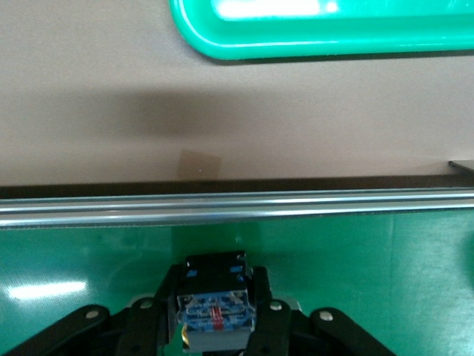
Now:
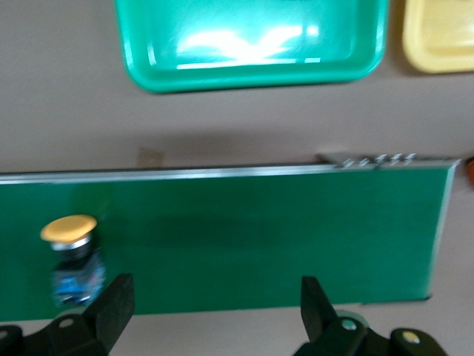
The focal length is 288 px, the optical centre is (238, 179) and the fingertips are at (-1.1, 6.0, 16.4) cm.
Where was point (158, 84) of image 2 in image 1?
[223, 45]
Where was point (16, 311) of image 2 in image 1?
out of view
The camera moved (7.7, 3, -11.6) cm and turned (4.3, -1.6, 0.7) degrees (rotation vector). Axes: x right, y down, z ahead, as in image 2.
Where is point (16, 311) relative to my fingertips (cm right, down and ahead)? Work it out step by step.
Match in image 1: out of view, so can't triangulate
Depth: about 28.8 cm
Right of the camera: about -22.5 cm
Down from the camera: about 13.4 cm
From the fingertips = (right, down, depth) - fingertips = (-22.5, 13.4, 28.8) - (-1.1, 6.0, 16.4) = (-21.4, 7.4, 12.4) cm
Is that point where the fingertips would close? no
